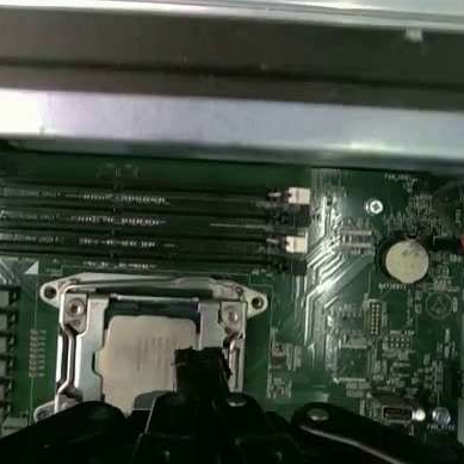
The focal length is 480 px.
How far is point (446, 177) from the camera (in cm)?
21.5
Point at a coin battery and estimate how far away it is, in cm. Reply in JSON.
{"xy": [406, 259], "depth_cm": 21.2}
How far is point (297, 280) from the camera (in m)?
0.22
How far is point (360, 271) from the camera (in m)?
0.22
